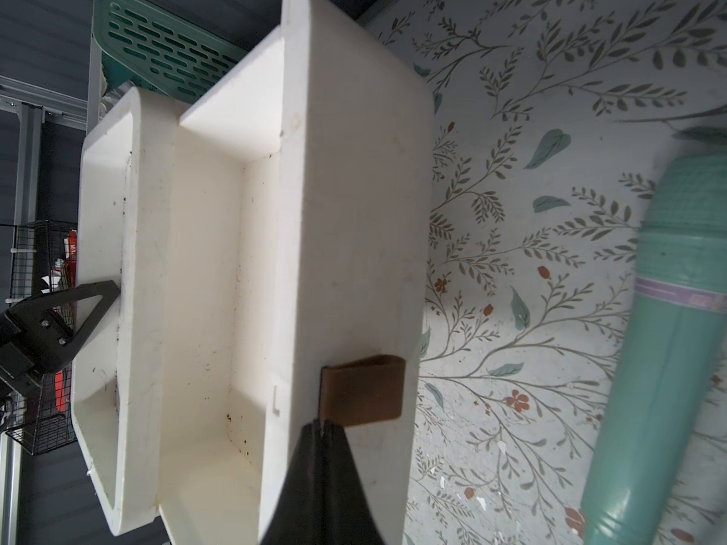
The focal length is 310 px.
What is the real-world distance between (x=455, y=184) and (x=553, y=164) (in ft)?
0.25

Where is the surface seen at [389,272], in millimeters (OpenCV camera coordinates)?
(10, 0, 128)

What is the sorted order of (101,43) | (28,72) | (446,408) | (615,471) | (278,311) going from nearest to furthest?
(278,311), (615,471), (446,408), (101,43), (28,72)

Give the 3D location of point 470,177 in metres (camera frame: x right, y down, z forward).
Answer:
(0.095, -0.081, 0.292)

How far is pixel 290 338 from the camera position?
97 mm

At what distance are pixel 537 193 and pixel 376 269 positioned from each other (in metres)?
0.19

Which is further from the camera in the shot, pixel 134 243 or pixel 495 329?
pixel 495 329

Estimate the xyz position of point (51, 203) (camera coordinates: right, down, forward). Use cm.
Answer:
(-63.1, -12.9, 53.9)

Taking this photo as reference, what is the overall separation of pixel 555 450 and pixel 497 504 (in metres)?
0.07

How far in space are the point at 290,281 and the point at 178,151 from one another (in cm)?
14.9

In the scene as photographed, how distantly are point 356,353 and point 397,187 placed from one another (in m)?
0.07

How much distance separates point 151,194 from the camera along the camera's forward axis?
16.9 cm

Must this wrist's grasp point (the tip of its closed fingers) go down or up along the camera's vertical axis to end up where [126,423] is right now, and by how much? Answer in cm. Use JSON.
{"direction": "down", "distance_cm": 3.9}

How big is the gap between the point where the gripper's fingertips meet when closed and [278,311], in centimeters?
4.1

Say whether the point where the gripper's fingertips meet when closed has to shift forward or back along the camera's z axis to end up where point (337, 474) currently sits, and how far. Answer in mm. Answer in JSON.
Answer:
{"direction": "back", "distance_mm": 22}

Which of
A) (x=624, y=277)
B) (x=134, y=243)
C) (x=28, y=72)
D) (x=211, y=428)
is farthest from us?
(x=28, y=72)

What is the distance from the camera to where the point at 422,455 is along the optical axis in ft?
1.05

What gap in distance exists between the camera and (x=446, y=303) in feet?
1.00

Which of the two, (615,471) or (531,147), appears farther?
(531,147)

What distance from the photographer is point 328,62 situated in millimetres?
99

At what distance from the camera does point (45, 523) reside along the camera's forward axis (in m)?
0.53

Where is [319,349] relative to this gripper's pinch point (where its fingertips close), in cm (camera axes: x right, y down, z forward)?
(-0.4, -2.5, 0.8)

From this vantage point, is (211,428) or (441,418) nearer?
(211,428)

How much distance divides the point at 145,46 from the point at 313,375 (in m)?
0.51

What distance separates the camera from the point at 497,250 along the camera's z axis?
0.899 feet

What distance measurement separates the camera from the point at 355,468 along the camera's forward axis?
0.248 ft

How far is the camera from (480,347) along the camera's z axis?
0.925 feet
